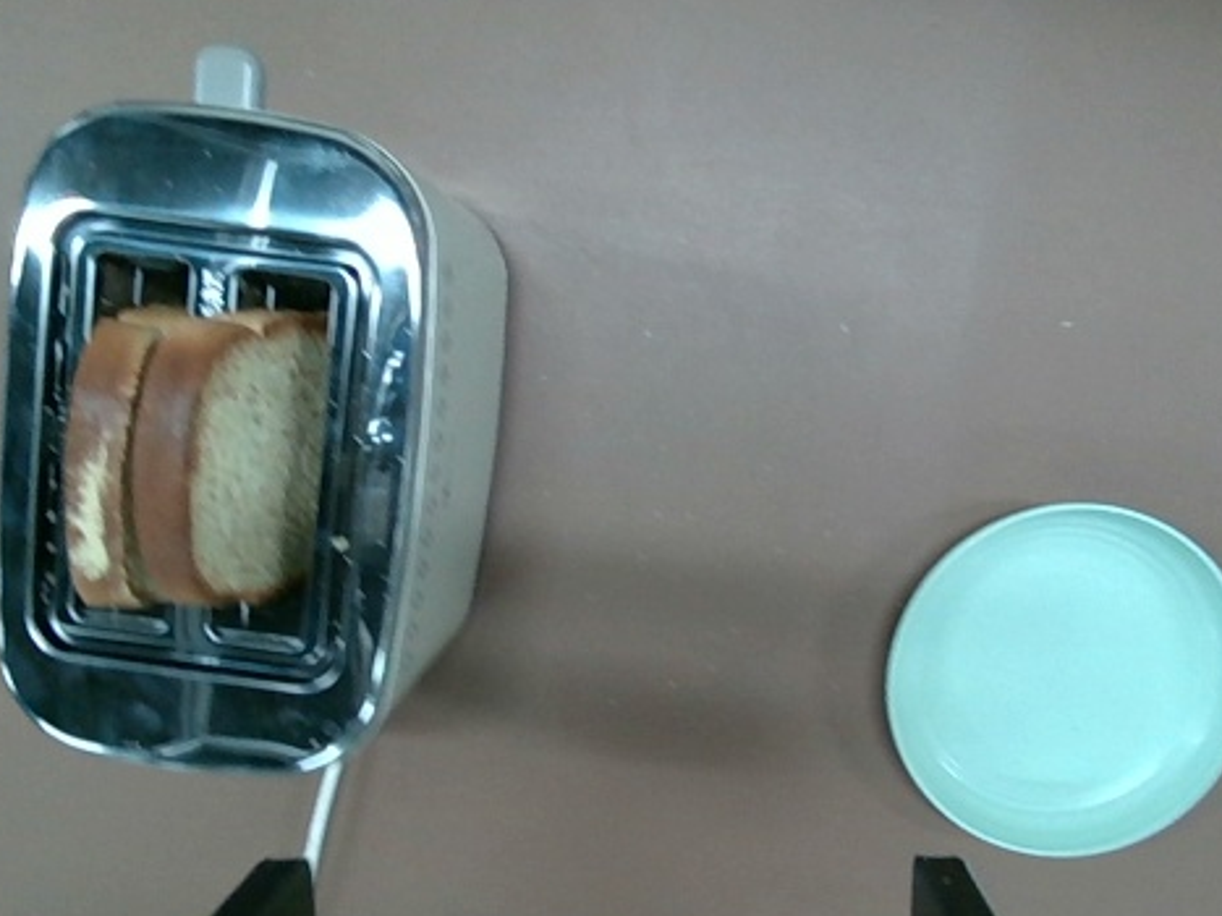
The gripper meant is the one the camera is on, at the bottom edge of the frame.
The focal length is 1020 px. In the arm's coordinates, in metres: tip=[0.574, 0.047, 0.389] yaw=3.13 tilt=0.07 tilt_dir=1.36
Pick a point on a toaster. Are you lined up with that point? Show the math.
Toaster: pixel (210, 208)
Going straight down, the gripper lands at: (671, 497)
Gap right in the image ≈ -0.157 m
Gap up in the image ≈ 0.135 m
Image right, in the arm's axes = (cos(yaw), sin(yaw)) = (cos(3.13), sin(3.13)) = (-1.000, 0.012)
Image up, in the arm's axes = (-sin(yaw), cos(yaw)) = (-0.012, -1.000)
Move = gap right × image right + gap up × image up = -0.157 × (-1.000, 0.012) + 0.135 × (-0.012, -1.000) = (0.155, -0.137) m
Goal = tip + move = (0.574, 0.047) + (0.155, -0.137) = (0.729, -0.090) m
Distance to move = √(0.155² + (-0.137)²) = 0.207 m
Lined up (within 0.02 m)? 0.207 ≥ 0.02, so no
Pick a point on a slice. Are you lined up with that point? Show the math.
Slice: pixel (228, 433)
Going straight down, the gripper lands at: (671, 497)
Gap right in the image ≈ -0.144 m
Gap up in the image ≈ 0.058 m
Image right, in the arm's axes = (cos(yaw), sin(yaw)) = (cos(3.13), sin(3.13)) = (-1.000, 0.012)
Image up, in the arm's axes = (-sin(yaw), cos(yaw)) = (-0.012, -1.000)
Move = gap right × image right + gap up × image up = -0.144 × (-1.000, 0.012) + 0.058 × (-0.012, -1.000) = (0.143, -0.060) m
Goal = tip + move = (0.574, 0.047) + (0.143, -0.060) = (0.717, -0.013) m
Distance to move = √(0.143² + (-0.060)²) = 0.155 m
Lined up (within 0.02 m)? 0.155 ≥ 0.02, so no
